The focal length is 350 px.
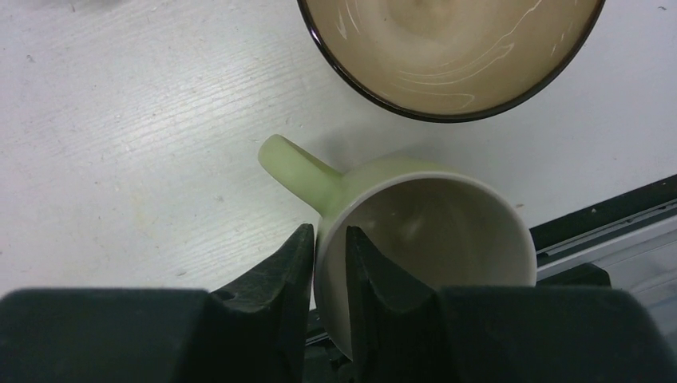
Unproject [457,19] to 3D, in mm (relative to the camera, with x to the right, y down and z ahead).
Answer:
(66, -94, 188)

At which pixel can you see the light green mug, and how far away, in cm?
(431, 231), 17.5 cm

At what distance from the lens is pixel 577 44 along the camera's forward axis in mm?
142

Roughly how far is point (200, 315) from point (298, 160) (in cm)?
9.9

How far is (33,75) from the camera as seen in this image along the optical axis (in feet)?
0.64

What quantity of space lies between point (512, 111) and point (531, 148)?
0.090 ft

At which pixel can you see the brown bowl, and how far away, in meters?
(447, 48), 0.190 meters

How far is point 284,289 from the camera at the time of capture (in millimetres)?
78

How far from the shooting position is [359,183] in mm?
125

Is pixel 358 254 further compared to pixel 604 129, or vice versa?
pixel 604 129

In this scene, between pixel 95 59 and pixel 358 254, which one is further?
pixel 95 59

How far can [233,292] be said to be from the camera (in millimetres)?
75

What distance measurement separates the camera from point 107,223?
0.706 ft

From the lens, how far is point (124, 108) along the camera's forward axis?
201 mm

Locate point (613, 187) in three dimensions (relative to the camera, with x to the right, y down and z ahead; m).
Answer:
(0.184, -0.002, 0.227)

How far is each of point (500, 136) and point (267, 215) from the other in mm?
154

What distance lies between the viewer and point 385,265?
9.7cm

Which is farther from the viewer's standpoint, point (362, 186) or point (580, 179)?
point (580, 179)

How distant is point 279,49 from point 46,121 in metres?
0.14

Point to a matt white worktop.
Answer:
(144, 120)
